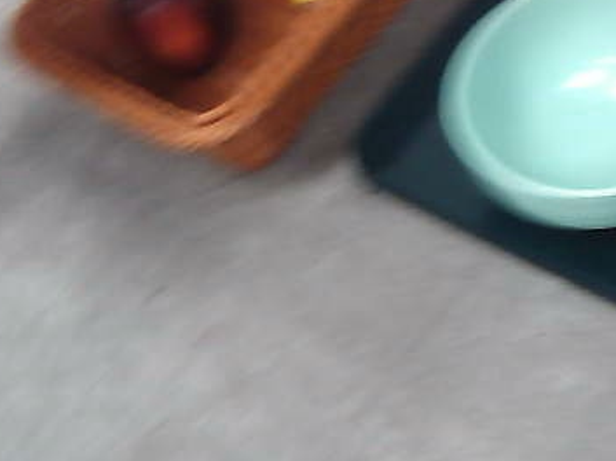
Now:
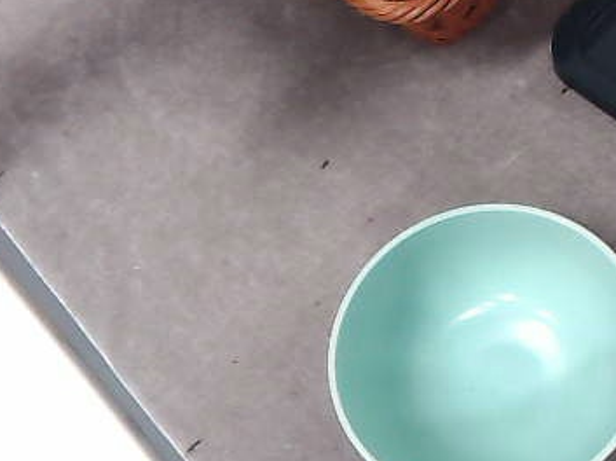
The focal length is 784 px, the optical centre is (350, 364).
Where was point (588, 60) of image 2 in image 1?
[388, 162]
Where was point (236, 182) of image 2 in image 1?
[71, 322]
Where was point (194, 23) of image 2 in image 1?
[24, 183]
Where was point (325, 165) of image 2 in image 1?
[156, 292]
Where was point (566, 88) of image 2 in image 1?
[376, 189]
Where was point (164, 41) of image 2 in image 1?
out of view
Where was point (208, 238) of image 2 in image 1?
[45, 381]
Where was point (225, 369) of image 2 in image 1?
out of view
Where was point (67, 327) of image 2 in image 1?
out of view
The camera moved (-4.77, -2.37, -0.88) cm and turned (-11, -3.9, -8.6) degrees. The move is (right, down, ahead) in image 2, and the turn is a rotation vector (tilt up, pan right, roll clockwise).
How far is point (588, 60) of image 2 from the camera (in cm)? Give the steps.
In image 1: (388, 162)
Lens distortion: small
Corrected for the turn = (388, 162) rotated by (11, 3.9, 8.6) degrees = (491, 2)
Disparity in x = 491 - 588 = -97 px
Pixels from centre = 491 - 350 = 141 px
Depth = (focal length * move right - pixels from centre * move ahead) / disparity = (784 * (-4.77) - 141 * (-0.88)) / (-97) = (-3739.68 - (-124.08)) / (-97) = -3615.6 / (-97) = 37.3 cm
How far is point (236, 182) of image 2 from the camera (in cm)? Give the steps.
In image 1: (71, 322)
Lens distortion: small
Corrected for the turn = (71, 322) rotated by (11, 3.9, 8.6) degrees = (142, 132)
Disparity in x = 142 - 236 = -94 px
Pixels from centre = 142 - 350 = -208 px
Depth = (focal length * move right - pixels from centre * move ahead) / disparity = (784 * (-4.77) - (-208) * (-0.88)) / (-94) = (-3739.68 - 183.04) / (-94) = -3922.72 / (-94) = 41.7 cm
